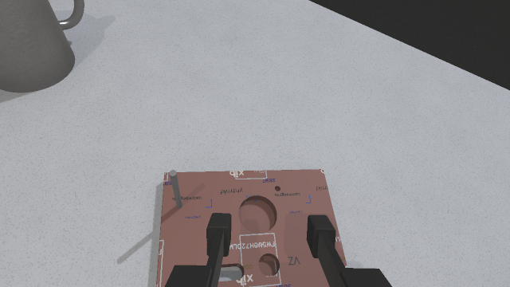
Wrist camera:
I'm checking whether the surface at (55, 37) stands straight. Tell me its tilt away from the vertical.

0 degrees.

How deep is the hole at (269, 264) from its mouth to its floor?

1.0 centimeters.

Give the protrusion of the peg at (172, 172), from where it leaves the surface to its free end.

6.4 centimeters.

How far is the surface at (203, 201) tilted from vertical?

90 degrees.

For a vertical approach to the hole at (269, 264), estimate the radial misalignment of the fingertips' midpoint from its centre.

1.8 centimeters.

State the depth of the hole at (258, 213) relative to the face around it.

1.0 centimeters.

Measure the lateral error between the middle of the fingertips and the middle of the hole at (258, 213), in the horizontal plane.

3.7 centimeters.

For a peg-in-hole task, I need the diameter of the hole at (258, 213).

3.4 centimeters.

